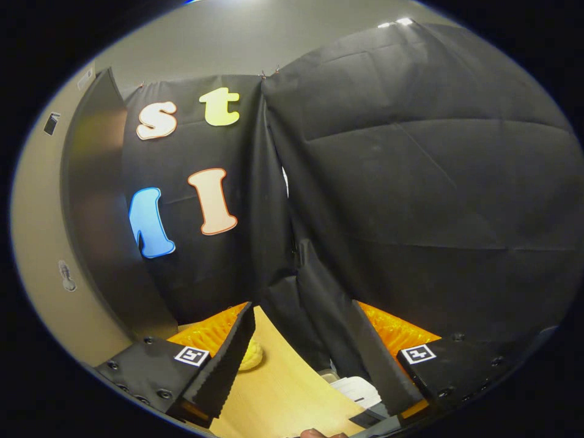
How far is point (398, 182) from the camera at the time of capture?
0.442m

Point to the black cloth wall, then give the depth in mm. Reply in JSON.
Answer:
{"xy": [428, 200], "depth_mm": 388}

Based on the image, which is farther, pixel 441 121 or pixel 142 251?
pixel 142 251

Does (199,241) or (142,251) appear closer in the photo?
(142,251)

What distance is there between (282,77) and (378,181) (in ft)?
2.491

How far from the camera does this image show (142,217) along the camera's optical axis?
577 millimetres

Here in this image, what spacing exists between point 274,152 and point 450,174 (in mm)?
706

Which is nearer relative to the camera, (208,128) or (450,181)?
(450,181)

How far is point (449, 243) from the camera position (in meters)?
0.359

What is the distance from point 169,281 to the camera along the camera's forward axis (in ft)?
2.111

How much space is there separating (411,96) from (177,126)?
0.896 metres

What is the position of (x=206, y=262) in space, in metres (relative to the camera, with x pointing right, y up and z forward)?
(-0.362, -0.203, 0.747)

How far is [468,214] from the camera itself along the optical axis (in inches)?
12.32

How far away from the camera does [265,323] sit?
2.026 feet

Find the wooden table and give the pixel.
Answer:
(282,389)

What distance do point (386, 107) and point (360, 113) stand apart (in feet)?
0.284

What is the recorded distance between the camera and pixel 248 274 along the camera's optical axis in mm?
864

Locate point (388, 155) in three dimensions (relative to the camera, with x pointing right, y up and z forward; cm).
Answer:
(25.3, 19.4, 44.5)

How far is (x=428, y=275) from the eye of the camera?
1.341ft
